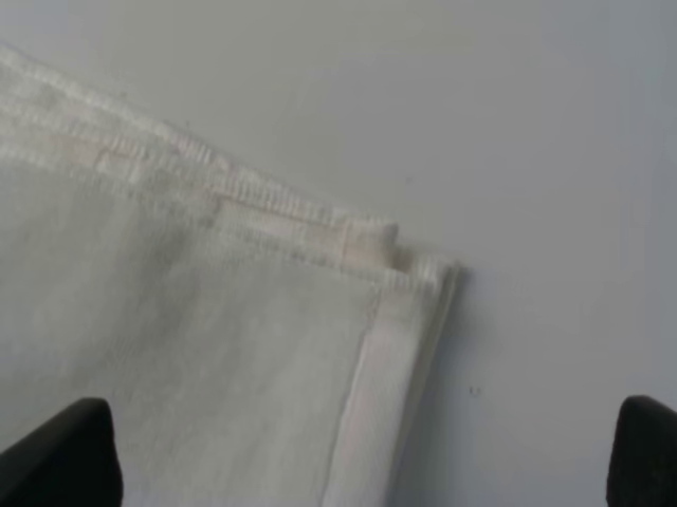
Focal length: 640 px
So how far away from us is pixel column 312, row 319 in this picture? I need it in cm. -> The depth is 22.4 cm.
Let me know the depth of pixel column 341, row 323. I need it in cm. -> Approximately 22.5 cm.
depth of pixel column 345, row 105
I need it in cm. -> Pixel column 345, row 105 sits about 24.8 cm away.
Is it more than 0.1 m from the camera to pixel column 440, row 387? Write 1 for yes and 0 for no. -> 1
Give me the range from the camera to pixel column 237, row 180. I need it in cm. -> Roughly 23.3 cm from the viewpoint.
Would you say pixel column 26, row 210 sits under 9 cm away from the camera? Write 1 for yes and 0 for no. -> 0
